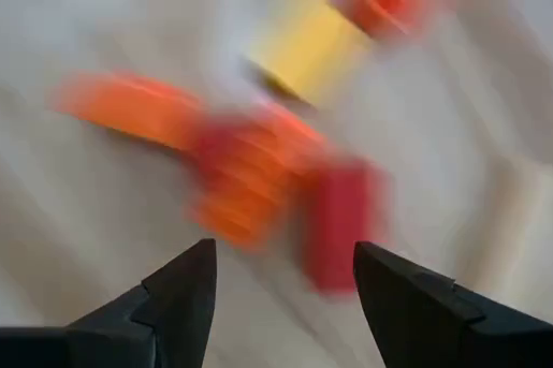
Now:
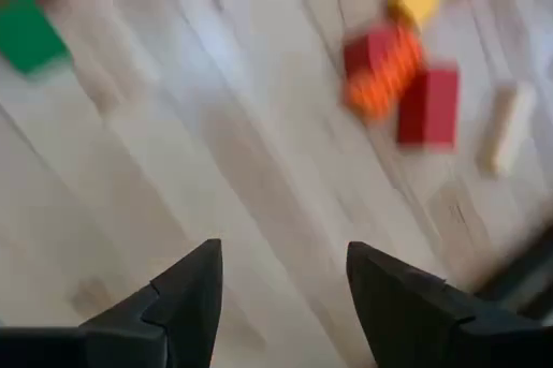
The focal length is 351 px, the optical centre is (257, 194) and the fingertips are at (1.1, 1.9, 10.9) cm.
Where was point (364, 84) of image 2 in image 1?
[221, 193]
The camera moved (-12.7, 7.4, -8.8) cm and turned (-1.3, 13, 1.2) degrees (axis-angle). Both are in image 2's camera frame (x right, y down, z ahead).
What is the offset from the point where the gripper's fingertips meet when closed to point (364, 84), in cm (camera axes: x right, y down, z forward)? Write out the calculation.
Match in image 1: (221, 193)
Lens distortion: small
With the camera's turn undone = (221, 193) rotated by (1.3, -13, -1.2) degrees = (137, 186)
Parallax in x = 137 − 364 = -227 px
Pixels from centre = 137 − 257 = -120 px
Depth = (focal length × move right − pixels from centre × move ahead) / parallax = (351 × (-12.7) − (-120) × (-8.8)) / (-227) = (-4457.7 − 1056) / (-227) = -5513.7 / (-227) = 24.3 cm
Right of the camera = (x − centre x) × depth / focal length = (364 − 257) × 24.3 / 351 = 7.4 cm
Down from the camera = (y − centre y) × depth / focal length = (84 − 194) × 24.3 / 351 = -7.6 cm
Offset = (right, down, depth) − fingertips = (7.4, -7.6, 24.3) − (1.1, 1.9, 10.9) = (6.3, -9.5, 13.4) cm
Between the fingers? no
